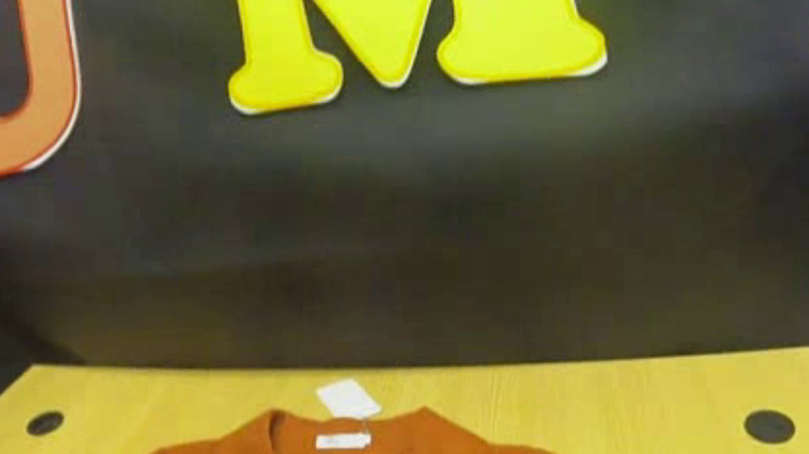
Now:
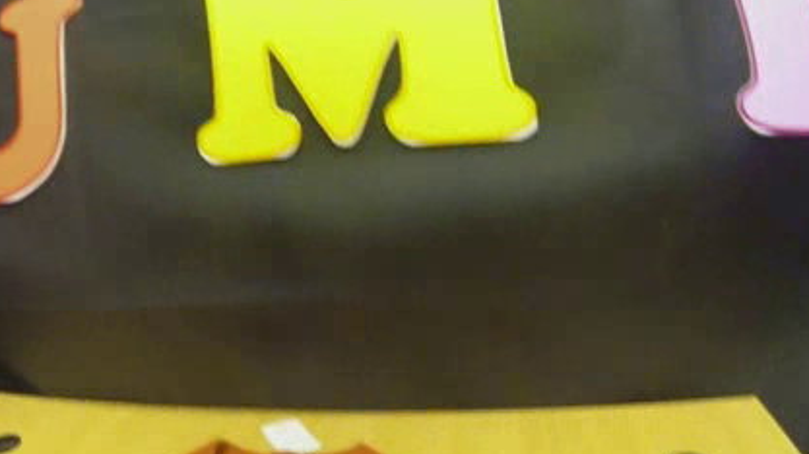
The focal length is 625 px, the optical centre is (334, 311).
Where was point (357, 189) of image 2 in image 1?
[410, 133]
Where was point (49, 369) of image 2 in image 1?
[90, 339]
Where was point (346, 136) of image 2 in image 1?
[394, 76]
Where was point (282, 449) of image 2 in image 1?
[341, 415]
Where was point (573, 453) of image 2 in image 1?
[648, 411]
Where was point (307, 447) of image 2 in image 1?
[367, 412]
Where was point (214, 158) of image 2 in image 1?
[248, 106]
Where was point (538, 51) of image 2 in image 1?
out of view
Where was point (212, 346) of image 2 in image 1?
[262, 307]
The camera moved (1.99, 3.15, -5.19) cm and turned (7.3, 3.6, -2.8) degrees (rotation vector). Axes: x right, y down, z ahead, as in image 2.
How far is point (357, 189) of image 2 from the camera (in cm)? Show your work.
Match in image 1: (410, 133)
Lens distortion: too large to triangulate
Depth ≈ 66.2 cm
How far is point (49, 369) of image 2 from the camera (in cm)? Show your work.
Match in image 1: (90, 339)
Lens distortion: too large to triangulate
Depth ≈ 83.1 cm
